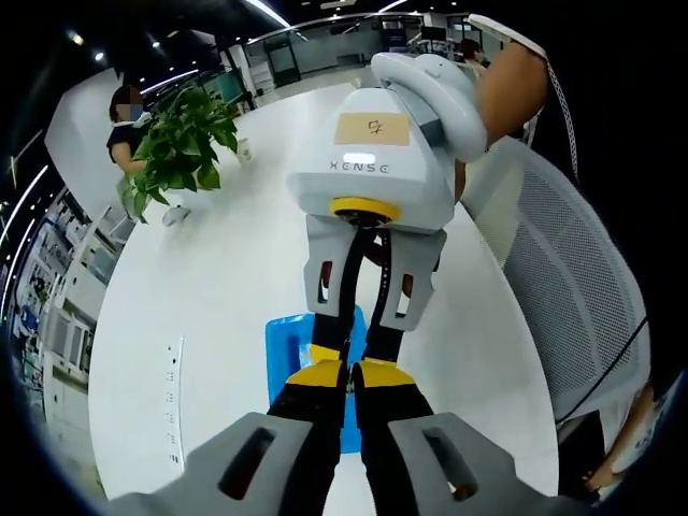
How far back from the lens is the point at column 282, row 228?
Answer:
44.0 cm
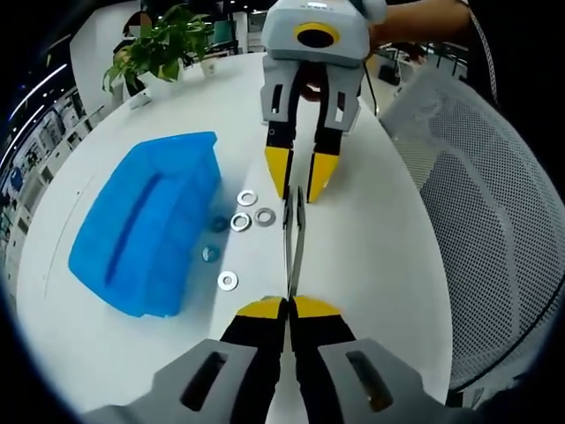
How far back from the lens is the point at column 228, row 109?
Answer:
31.1 cm
